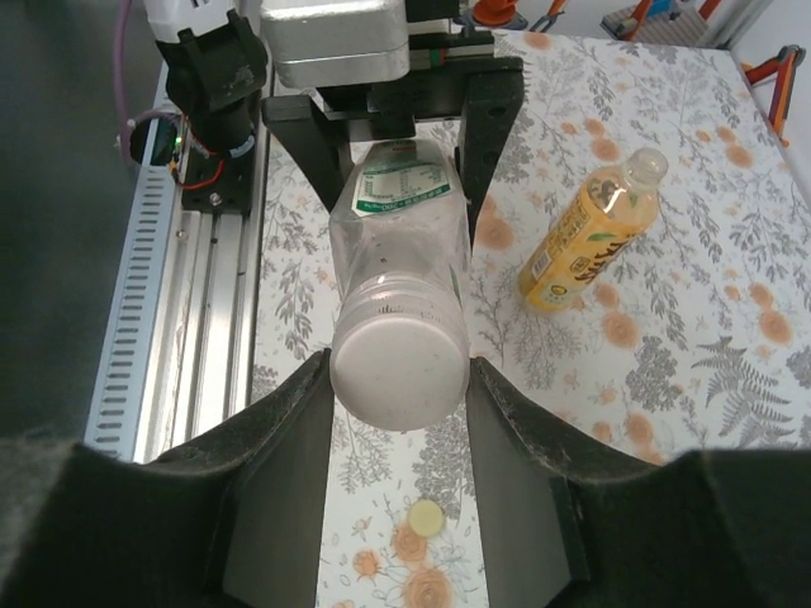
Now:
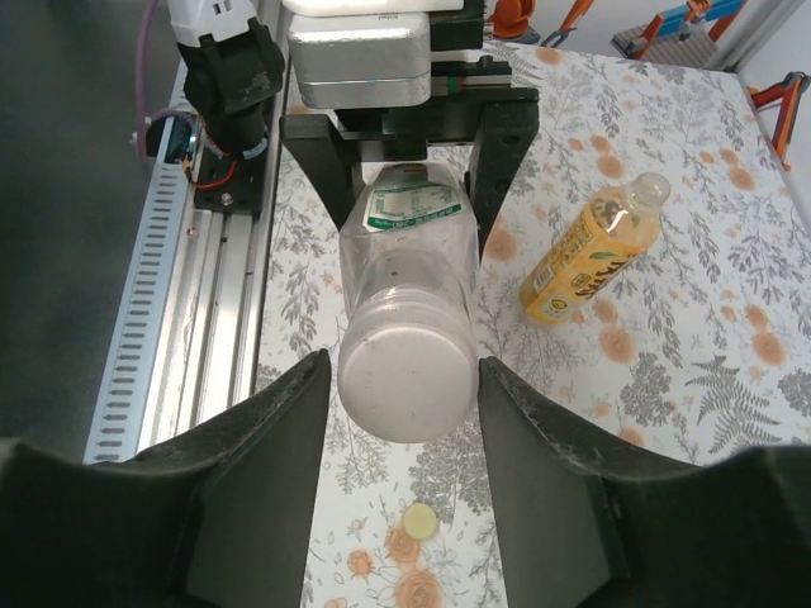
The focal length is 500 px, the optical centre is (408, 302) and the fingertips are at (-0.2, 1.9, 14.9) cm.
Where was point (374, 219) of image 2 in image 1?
[363, 203]
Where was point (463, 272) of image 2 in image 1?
[454, 255]
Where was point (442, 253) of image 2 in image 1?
[433, 236]
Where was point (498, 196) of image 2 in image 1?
[487, 170]
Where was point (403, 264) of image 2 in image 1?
[393, 249]
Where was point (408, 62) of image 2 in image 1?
[384, 35]
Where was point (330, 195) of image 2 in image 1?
[317, 179]
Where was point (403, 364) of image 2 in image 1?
[395, 356]
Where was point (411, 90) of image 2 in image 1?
[389, 64]
